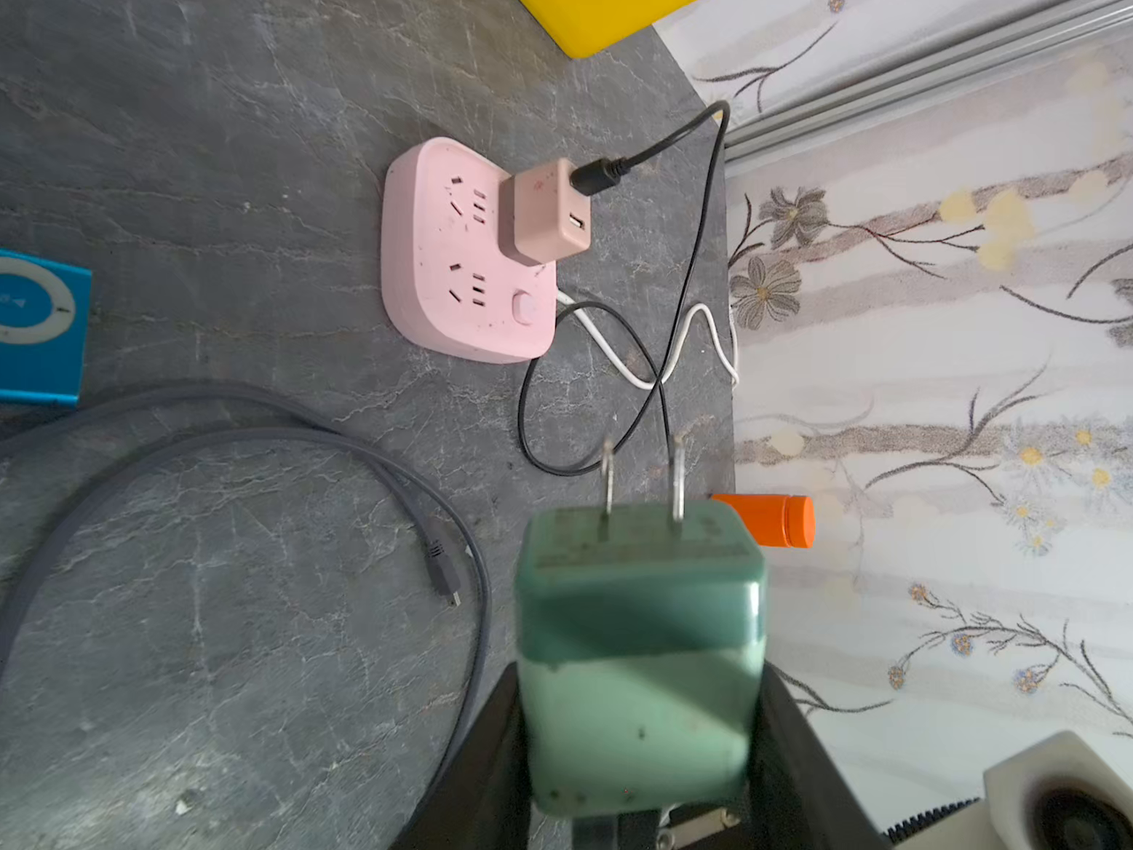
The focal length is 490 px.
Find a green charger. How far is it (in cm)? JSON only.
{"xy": [638, 584], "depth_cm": 7.1}
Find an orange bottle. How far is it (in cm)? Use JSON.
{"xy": [779, 517], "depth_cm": 52.4}
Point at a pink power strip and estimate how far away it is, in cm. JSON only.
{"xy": [468, 301], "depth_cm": 24.7}
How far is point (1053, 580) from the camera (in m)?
0.550
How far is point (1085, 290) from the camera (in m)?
0.547
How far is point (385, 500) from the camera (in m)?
0.234
